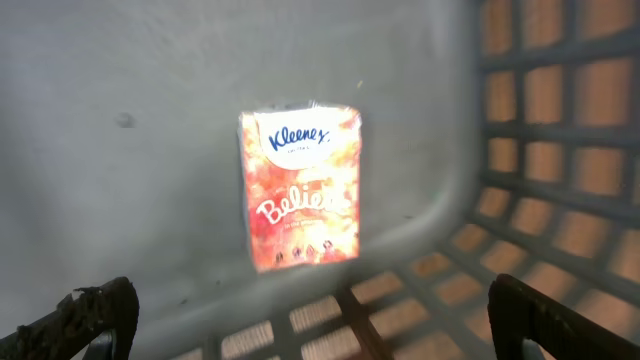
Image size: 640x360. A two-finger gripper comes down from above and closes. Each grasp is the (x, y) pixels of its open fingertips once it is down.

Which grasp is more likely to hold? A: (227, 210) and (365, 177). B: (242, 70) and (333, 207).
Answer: A

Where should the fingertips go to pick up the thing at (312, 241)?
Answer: [[224, 203], [368, 184]]

